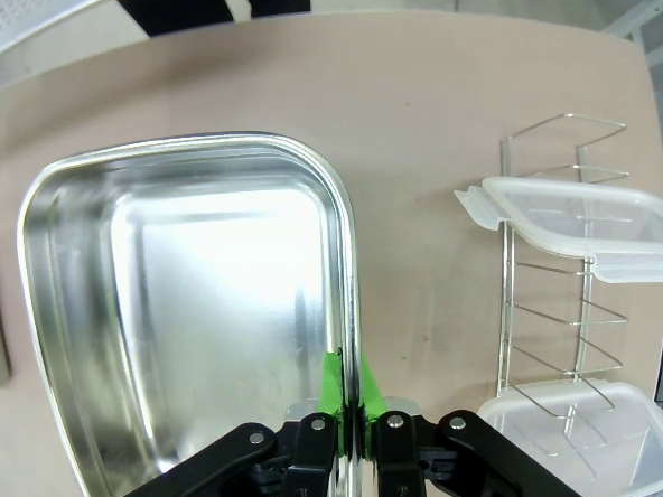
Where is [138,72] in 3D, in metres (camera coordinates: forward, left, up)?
(0.340, 0.188, 0.174)

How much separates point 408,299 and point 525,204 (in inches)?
5.61

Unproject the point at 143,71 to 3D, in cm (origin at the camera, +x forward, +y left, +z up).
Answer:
(34.0, 18.2, 17.4)

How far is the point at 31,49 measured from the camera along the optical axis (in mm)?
1229

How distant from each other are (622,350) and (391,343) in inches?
10.23

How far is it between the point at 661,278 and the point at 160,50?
438 millimetres

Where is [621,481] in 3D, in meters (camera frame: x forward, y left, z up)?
(0.357, -0.371, -0.294)

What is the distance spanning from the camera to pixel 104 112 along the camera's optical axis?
1.124 feet

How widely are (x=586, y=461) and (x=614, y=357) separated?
13.0 centimetres

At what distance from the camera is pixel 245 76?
0.340 metres

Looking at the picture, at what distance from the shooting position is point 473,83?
0.337 metres

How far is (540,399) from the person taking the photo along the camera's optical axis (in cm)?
35.0

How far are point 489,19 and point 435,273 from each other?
0.841 feet

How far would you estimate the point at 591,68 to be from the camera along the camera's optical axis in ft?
1.089

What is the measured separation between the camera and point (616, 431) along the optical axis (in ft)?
1.152

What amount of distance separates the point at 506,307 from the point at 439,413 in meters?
0.118

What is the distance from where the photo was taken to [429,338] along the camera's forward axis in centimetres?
34.9

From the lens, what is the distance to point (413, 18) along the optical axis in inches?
13.16
